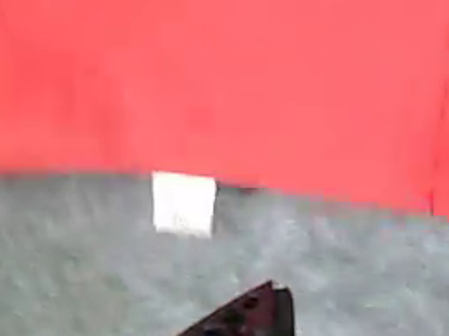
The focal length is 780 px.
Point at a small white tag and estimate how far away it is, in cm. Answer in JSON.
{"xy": [184, 199], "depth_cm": 20.1}
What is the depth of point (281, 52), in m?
0.182
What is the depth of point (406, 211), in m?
0.199
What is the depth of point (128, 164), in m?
0.194
